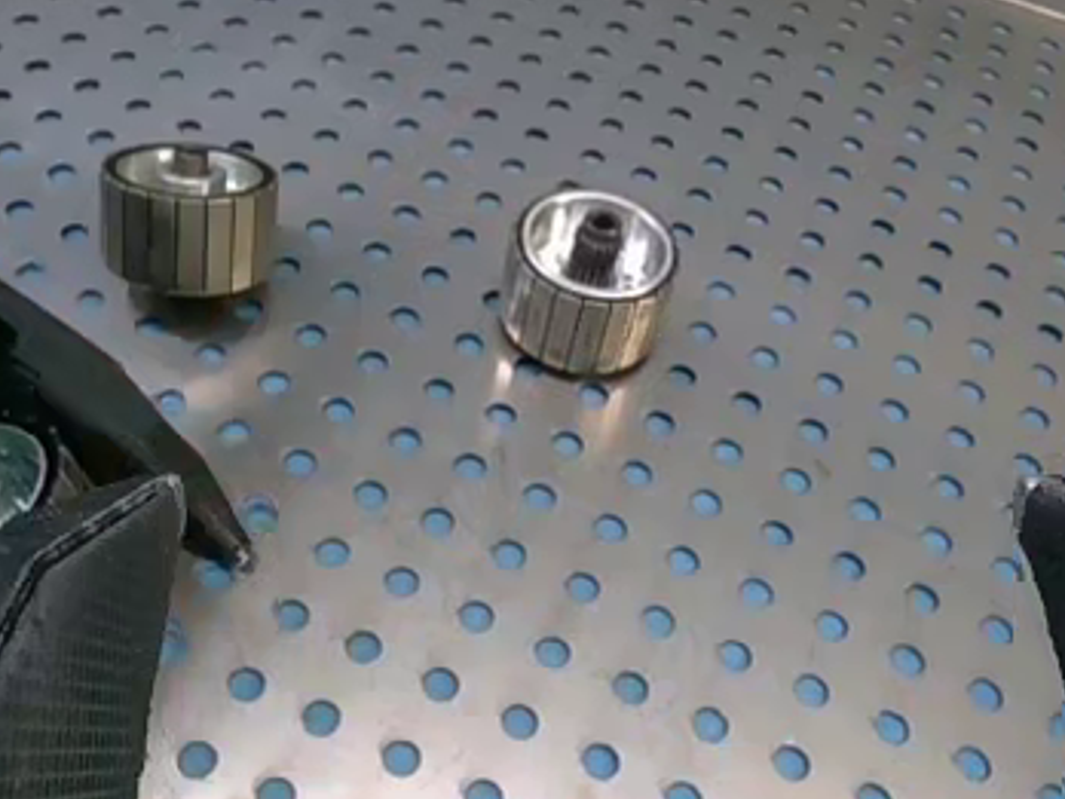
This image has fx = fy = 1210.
From the image, the width of the metal roller at (185, 209) is estimated at 3.5 cm.
The Euclidean distance from the metal roller at (185, 209) to the perforated grey steel tray at (613, 760) measures 13.2 cm.
In this photo, of the perforated grey steel tray at (613, 760) and the metal roller at (185, 209), the one closer to the camera is the perforated grey steel tray.
